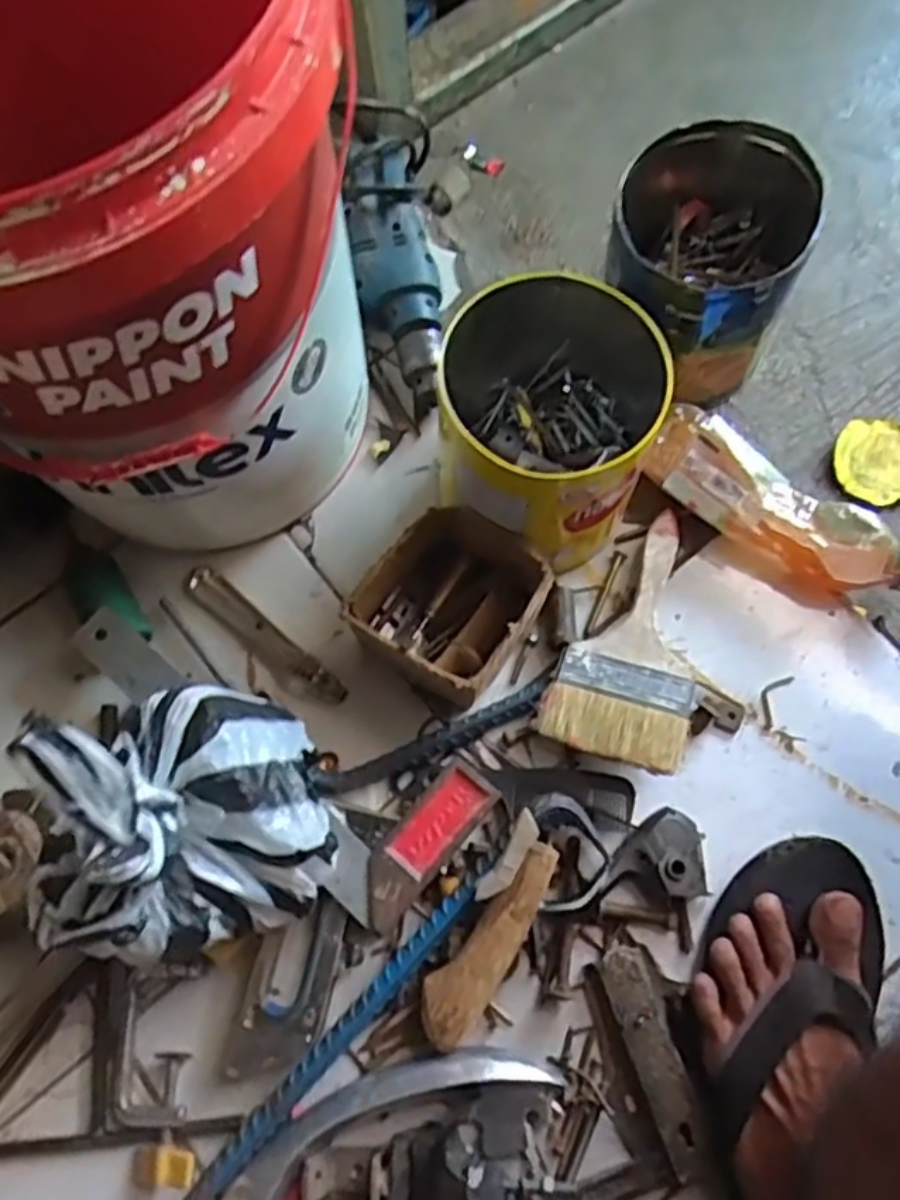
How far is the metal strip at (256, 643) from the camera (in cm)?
61.9
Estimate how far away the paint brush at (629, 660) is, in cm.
58.8
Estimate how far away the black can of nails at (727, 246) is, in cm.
64.0
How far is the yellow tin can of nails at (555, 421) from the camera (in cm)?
58.7
